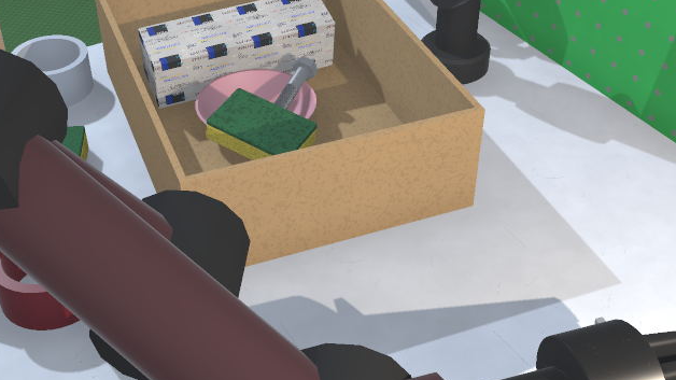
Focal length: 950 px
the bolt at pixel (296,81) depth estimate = 1085 millimetres
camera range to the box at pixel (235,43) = 1097 millimetres
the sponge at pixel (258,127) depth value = 989 millimetres
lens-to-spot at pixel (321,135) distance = 1080 millimetres
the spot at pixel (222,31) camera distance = 1108 millimetres
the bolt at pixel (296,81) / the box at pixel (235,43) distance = 85 millimetres
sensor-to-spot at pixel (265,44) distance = 1110 millimetres
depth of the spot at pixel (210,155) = 1050 millimetres
